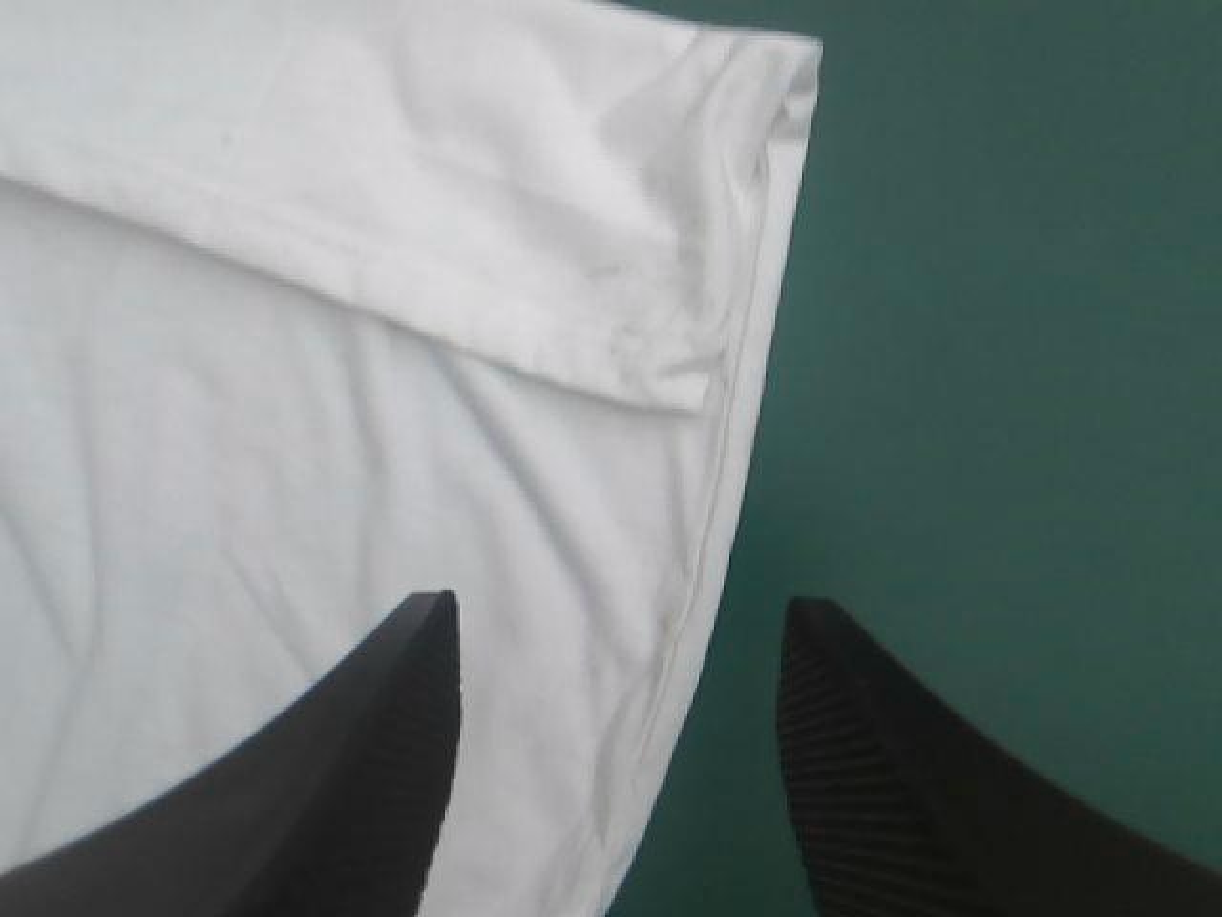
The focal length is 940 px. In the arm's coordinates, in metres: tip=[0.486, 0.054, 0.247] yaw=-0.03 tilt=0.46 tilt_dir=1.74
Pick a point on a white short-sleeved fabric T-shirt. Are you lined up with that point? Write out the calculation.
White short-sleeved fabric T-shirt: pixel (388, 291)
Spot straight below the gripper: (663, 569)
Offset right in the picture ≈ -0.088 m
Offset up in the picture ≈ 0.084 m
Picture right, in the arm's axes = (cos(yaw), sin(yaw)) = (cos(-0.03), sin(-0.03)) = (1.000, -0.030)
Picture up, in the arm's axes = (-sin(yaw), cos(yaw)) = (0.030, 1.000)
Move = offset right × picture right + offset up × picture up = -0.088 × (1.000, -0.030) + 0.084 × (0.030, 1.000) = (-0.085, 0.087) m
New position = tip + move = (0.486, 0.054) + (-0.085, 0.087) = (0.401, 0.141) m
Distance to move = √((-0.085)² + 0.087²) = 0.122 m
Lined up (within 0.02 m)? 0.122 ≥ 0.02, so no
